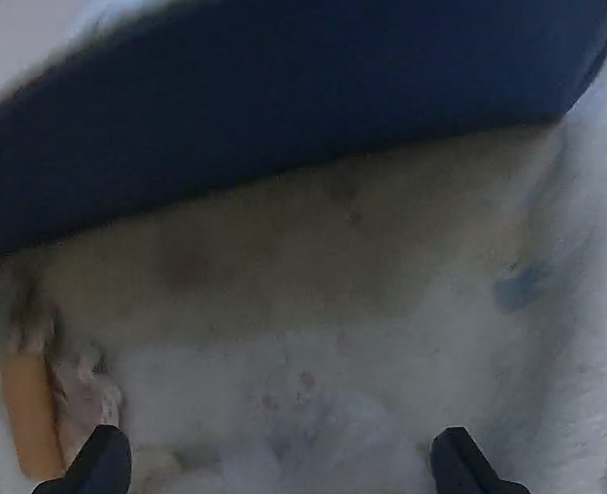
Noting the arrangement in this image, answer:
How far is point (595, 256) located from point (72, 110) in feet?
0.414

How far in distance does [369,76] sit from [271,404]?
0.330ft

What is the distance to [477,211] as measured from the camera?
137mm

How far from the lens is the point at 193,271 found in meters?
0.168

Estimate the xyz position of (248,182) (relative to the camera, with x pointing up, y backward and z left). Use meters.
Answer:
(0.022, -0.165, 0.018)

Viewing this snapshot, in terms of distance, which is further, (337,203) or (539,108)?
(337,203)

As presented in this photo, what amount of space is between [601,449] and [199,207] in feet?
0.491

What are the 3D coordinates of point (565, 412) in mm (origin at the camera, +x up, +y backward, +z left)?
(-40, -108, -68)

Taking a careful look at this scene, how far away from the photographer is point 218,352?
0.156 metres

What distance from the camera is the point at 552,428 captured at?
10.8 centimetres

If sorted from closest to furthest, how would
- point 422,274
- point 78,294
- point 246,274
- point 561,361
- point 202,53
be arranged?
1. point 202,53
2. point 561,361
3. point 422,274
4. point 246,274
5. point 78,294

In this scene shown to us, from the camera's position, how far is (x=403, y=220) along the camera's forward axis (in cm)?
14.6

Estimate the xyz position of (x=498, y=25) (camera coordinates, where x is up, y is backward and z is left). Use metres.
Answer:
(0.037, -0.069, -0.031)

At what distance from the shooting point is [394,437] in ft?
0.417

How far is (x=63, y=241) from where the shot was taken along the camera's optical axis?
0.196 m

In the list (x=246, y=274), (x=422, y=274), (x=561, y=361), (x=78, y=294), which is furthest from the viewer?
(x=78, y=294)

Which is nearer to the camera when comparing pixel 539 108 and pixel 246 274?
pixel 539 108

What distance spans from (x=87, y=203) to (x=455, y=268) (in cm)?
11.3

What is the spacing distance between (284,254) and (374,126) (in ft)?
0.175

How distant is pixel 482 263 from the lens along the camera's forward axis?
133 mm

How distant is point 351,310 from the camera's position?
14.4 centimetres

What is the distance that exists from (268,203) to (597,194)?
104 millimetres

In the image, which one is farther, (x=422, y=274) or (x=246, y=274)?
(x=246, y=274)
